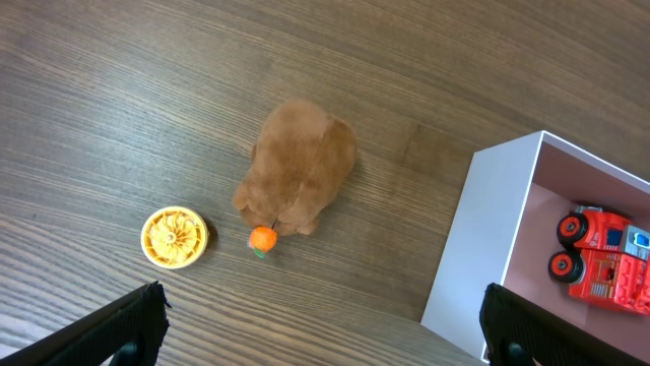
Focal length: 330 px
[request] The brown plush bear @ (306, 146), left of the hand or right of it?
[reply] left
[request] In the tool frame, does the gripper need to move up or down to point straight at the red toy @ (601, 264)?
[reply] down
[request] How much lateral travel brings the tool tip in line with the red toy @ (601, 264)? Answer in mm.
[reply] right: 267 mm
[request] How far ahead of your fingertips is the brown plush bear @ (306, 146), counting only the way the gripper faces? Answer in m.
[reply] 0.150 m
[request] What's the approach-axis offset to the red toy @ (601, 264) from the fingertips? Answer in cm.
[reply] 17.8 cm
